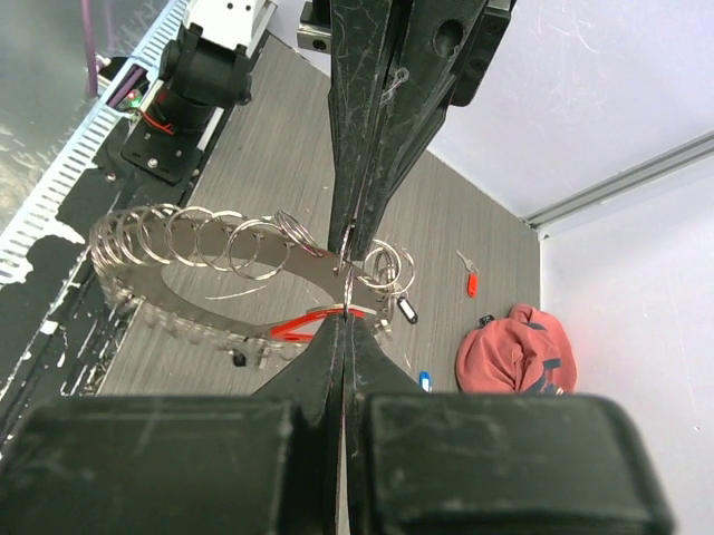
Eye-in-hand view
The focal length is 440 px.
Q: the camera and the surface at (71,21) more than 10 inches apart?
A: Yes.
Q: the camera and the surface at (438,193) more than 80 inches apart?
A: No.
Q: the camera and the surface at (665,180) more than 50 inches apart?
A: No.
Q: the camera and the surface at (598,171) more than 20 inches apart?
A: Yes.
